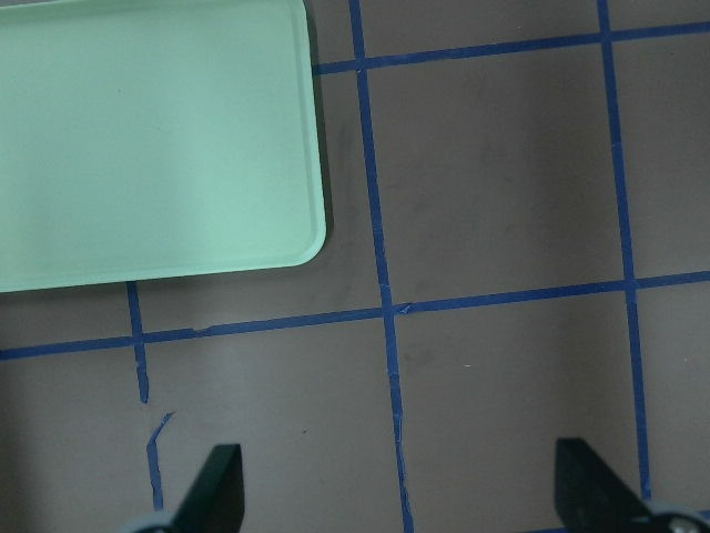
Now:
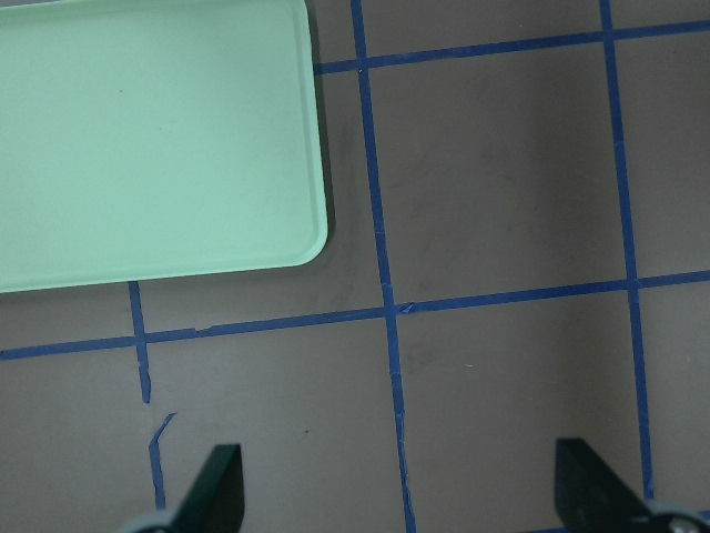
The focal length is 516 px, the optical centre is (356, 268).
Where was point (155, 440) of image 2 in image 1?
[153, 440]
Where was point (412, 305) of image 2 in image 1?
[410, 306]
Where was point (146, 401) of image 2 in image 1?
[145, 401]
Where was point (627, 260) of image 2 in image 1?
[625, 260]
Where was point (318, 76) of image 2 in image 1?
[317, 76]
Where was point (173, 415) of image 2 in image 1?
[171, 415]
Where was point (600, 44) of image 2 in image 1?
[598, 46]
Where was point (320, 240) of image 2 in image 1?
[318, 240]
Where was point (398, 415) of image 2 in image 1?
[397, 416]
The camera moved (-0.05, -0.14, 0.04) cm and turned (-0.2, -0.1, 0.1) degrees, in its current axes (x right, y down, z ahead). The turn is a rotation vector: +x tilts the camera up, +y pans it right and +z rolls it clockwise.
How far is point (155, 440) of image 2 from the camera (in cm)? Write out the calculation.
Match in image 1: (153, 440)
Lens distortion: small
Corrected for the turn = (153, 440) rotated by (0.2, 0.1, -0.1) degrees = (155, 438)
Disparity in y = 438 - 440 = -2 px, too small to triangulate
Depth ≈ 51.1 cm
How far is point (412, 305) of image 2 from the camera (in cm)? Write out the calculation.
Match in image 1: (410, 306)
Lens distortion: small
Corrected for the turn = (410, 306) rotated by (0.2, 0.1, -0.1) degrees = (411, 304)
Disparity in x = 411 - 412 = -1 px, too small to triangulate
Depth ≈ 50.3 cm
